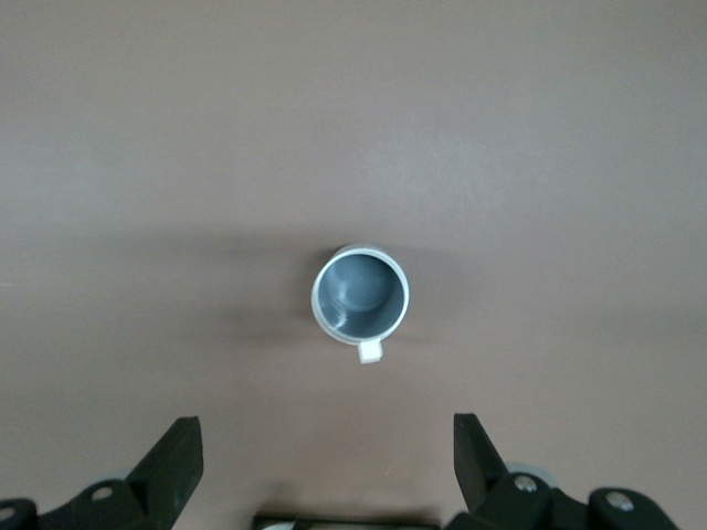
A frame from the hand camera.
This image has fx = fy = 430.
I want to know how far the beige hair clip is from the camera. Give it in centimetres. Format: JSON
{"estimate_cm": null}
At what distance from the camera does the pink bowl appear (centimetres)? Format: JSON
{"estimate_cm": null}
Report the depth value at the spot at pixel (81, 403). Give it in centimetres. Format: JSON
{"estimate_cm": 49}
